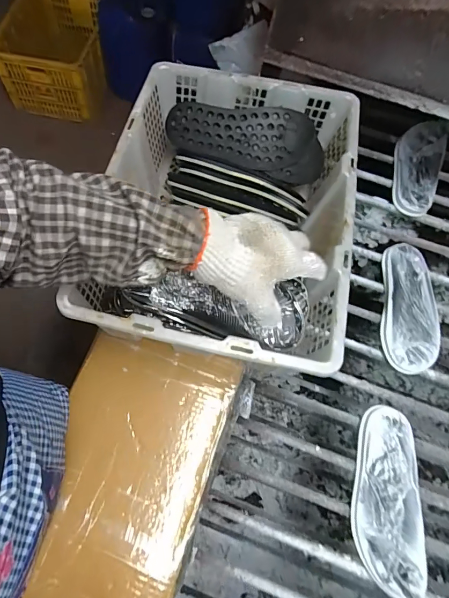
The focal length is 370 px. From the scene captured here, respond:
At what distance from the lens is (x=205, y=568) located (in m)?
1.037

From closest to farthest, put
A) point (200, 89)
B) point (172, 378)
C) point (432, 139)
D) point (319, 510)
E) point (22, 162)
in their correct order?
1. point (22, 162)
2. point (172, 378)
3. point (200, 89)
4. point (432, 139)
5. point (319, 510)

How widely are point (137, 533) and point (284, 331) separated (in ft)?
1.105

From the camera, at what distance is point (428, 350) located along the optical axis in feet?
2.248

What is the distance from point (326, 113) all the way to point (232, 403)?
1.711 feet

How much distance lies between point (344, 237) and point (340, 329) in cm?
13.4

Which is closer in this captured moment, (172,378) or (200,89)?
(172,378)

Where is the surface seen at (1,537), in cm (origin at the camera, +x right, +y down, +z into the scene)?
(-17.8, 19.0, 27.7)

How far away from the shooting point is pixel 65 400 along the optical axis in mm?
522

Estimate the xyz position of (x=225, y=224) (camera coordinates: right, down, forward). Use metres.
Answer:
(-0.001, -0.073, 0.360)

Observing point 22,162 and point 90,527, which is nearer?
point 22,162

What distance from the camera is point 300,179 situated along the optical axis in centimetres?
69.1

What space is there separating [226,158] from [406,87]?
317mm

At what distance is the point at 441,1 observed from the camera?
1.743 ft

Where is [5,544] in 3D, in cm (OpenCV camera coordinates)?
(-17.7, 19.8, 28.1)

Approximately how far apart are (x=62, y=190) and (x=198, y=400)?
37.4cm

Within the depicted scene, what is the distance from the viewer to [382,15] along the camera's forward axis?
55.7 centimetres

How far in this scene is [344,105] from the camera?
25.20 inches

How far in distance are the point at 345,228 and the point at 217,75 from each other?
0.359 meters

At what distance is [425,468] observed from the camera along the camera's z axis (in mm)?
1171

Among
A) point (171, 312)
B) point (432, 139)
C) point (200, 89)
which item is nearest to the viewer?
point (171, 312)

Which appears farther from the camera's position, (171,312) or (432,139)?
(432,139)

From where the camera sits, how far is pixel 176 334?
17.08 inches
